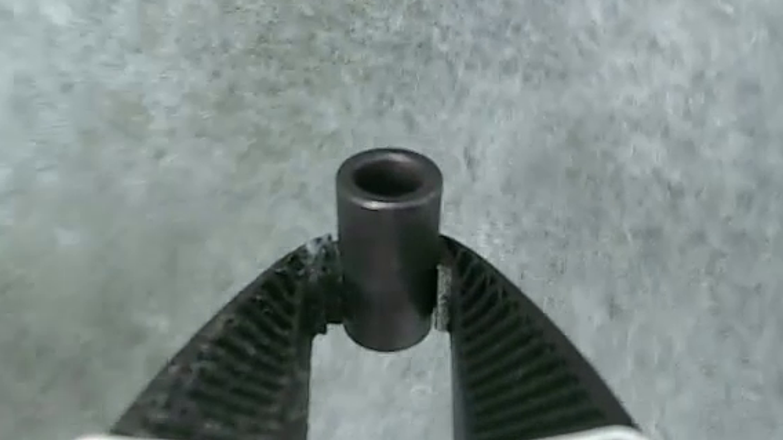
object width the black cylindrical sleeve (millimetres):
20
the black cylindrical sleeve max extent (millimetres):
42
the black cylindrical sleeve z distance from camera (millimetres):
114
